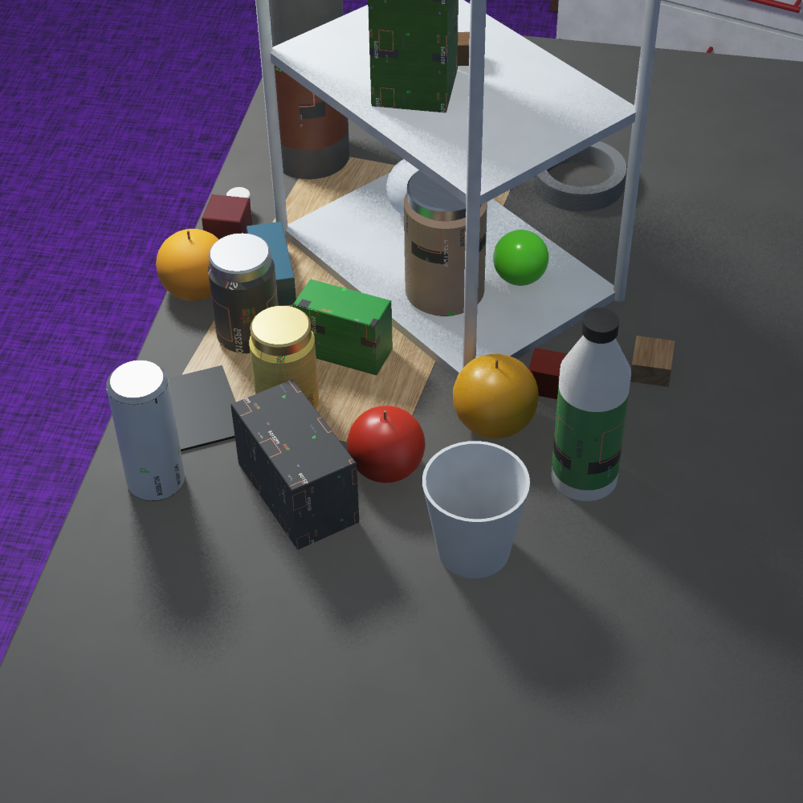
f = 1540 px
How far from the cube at pixel (547, 371) is the surface at (141, 482)? Roughly is fine. Use a full sentence.
Answer:
The vector from the surface at (141, 482) to the cube at pixel (547, 371) has a length of 0.4 m.
How far from the surface at (262, 260) is the bottle at pixel (591, 410)? Roughly is fine. Use a full sentence.
Answer:
The vector from the bottle at pixel (591, 410) to the surface at (262, 260) has a length of 0.4 m.
How far from the box at pixel (348, 325) is the surface at (262, 462)? Roughly is fine. Use a full sentence.
Answer:
The vector from the surface at (262, 462) to the box at pixel (348, 325) has a length of 0.2 m.
How far from the surface at (296, 524) is the surface at (707, 4)? Roughly is fine. Use a full sentence.
Answer:
The vector from the surface at (707, 4) to the surface at (296, 524) has a length of 1.8 m.
How far from the surface at (420, 262) is the can at pixel (146, 430)? Roughly is fine. Use a full sentence.
Answer:
The vector from the can at pixel (146, 430) to the surface at (420, 262) has a length of 0.3 m.
What distance is the surface at (262, 462) from the camera at? Roughly is fine. Use a full sentence.
Answer:
The photo places the surface at (262, 462) at a depth of 1.4 m.
I'm checking: the box at pixel (348, 325) further than 2 m from the camera? Write 1 for yes and 0 for no.
Answer:
0
